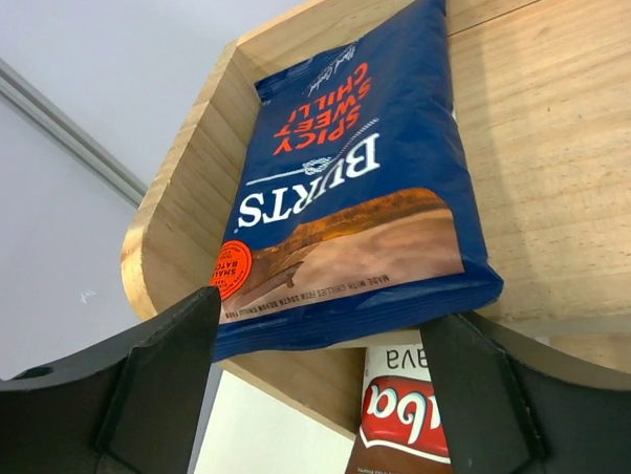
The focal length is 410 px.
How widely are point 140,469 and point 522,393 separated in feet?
0.26

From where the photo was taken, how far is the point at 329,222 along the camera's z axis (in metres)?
0.14

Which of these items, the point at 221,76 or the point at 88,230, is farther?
the point at 88,230

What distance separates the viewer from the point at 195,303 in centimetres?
12.7

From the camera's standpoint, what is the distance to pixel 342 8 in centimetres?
24.7

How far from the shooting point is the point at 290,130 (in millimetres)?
221

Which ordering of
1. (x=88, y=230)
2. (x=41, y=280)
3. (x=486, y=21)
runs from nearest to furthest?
1. (x=486, y=21)
2. (x=41, y=280)
3. (x=88, y=230)

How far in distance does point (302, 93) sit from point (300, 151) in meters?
0.06

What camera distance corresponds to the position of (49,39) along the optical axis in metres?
0.50

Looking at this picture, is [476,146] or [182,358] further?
[476,146]

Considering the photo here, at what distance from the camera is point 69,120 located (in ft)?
1.98

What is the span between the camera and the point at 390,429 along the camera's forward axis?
284mm

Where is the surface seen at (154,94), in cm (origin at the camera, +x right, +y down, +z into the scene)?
(-21.1, -18.7, 54.3)

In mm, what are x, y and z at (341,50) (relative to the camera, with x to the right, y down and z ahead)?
(16, -112, 247)

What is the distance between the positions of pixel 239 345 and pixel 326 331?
40mm

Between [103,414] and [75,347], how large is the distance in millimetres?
608

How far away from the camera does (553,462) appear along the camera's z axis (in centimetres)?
6.4

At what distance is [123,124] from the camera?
59.5cm

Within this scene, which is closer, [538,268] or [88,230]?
[538,268]

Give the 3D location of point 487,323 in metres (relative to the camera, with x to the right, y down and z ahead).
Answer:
(0.045, 0.023, 0.105)

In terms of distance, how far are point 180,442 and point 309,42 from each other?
0.24 meters

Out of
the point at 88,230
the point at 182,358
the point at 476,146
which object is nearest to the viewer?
the point at 182,358
